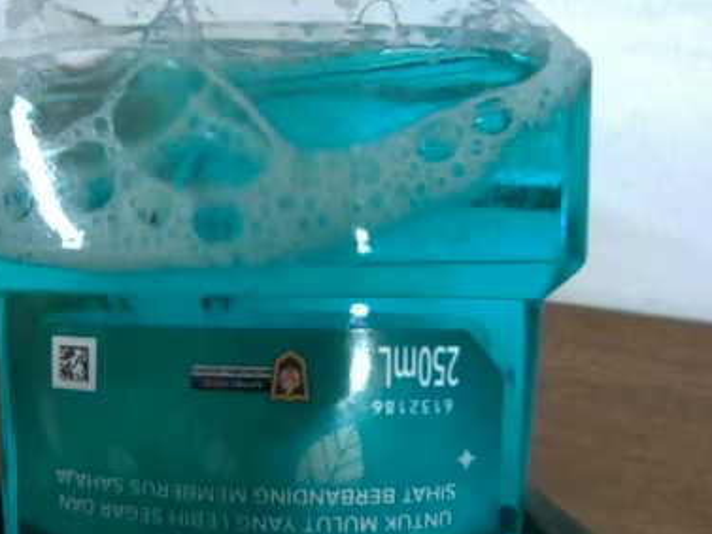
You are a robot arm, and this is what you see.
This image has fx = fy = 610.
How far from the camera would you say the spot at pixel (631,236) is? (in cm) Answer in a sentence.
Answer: The spot at pixel (631,236) is at a depth of 23.4 centimeters.
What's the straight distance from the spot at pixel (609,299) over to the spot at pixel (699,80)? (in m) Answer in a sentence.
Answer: The estimated distance from the spot at pixel (699,80) to the spot at pixel (609,299) is 0.101 meters.
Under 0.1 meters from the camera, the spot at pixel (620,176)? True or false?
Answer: false
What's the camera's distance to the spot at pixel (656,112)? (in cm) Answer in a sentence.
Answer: In this image, the depth of the spot at pixel (656,112) is roughly 19.3 centimeters.
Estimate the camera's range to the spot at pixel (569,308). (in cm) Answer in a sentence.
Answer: The spot at pixel (569,308) appears at a camera distance of 25.8 centimeters.
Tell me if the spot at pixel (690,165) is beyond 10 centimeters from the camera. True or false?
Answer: true
